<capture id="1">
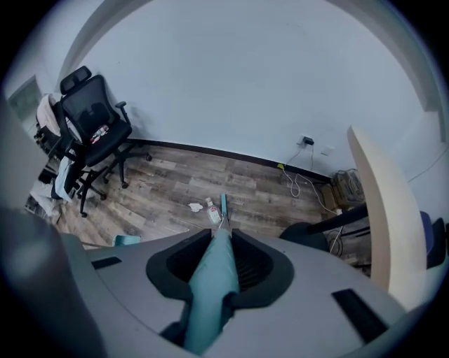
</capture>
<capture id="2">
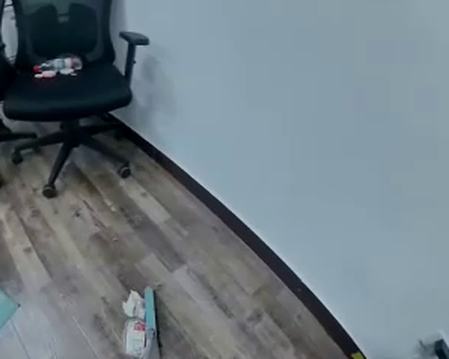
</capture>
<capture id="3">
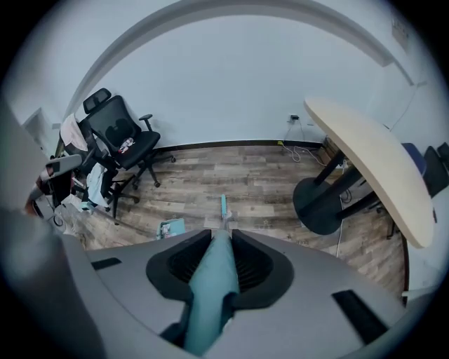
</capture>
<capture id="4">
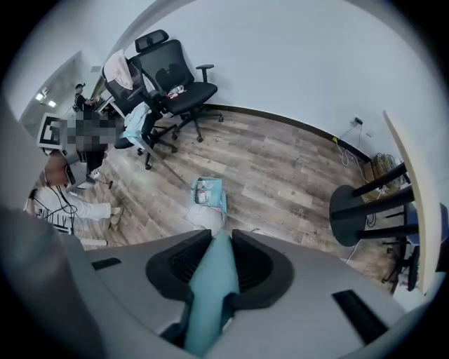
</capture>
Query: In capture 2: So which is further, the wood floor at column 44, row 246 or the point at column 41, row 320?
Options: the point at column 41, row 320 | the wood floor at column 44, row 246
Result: the wood floor at column 44, row 246
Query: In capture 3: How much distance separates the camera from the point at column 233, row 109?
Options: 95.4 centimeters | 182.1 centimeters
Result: 95.4 centimeters
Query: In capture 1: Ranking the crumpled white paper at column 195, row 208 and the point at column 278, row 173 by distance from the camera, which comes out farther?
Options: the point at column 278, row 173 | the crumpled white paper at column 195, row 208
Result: the point at column 278, row 173
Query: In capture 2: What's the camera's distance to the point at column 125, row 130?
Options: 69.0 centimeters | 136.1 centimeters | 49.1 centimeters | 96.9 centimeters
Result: 136.1 centimeters
